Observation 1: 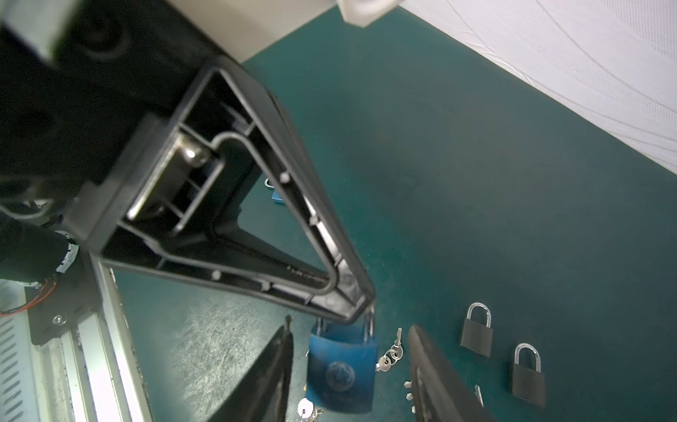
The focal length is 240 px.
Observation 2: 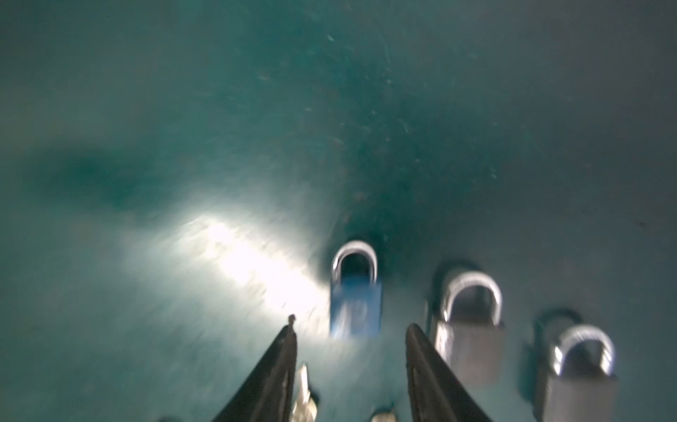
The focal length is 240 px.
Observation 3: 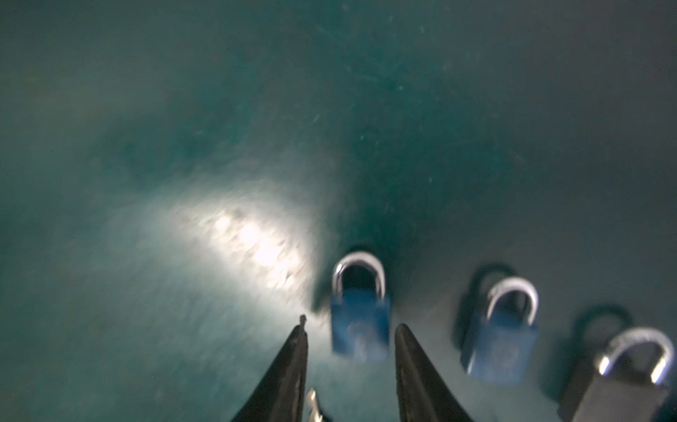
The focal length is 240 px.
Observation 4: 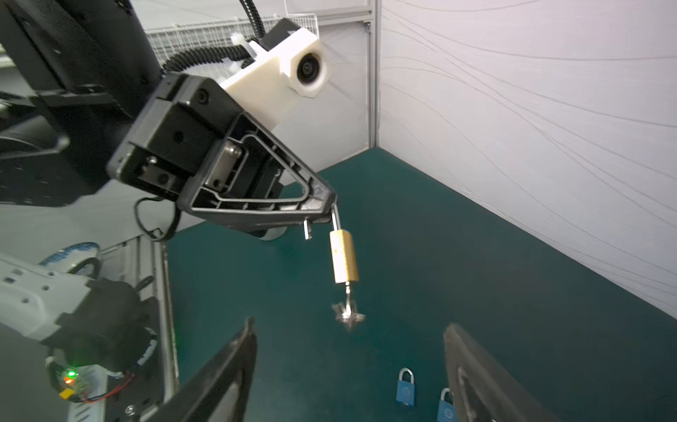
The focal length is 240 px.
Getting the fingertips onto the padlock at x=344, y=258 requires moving 0.2 centimeters left, 1.5 centimeters up and 2.9 centimeters forward.
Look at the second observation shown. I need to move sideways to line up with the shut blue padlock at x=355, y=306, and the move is 0.3 centimeters right.
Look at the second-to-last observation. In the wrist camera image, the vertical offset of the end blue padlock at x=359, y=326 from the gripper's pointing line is 0.6 centimeters up.
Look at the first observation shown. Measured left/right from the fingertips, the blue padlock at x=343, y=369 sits 0.2 centimeters left.
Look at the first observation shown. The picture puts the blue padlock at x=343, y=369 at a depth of 8.2 centimeters.
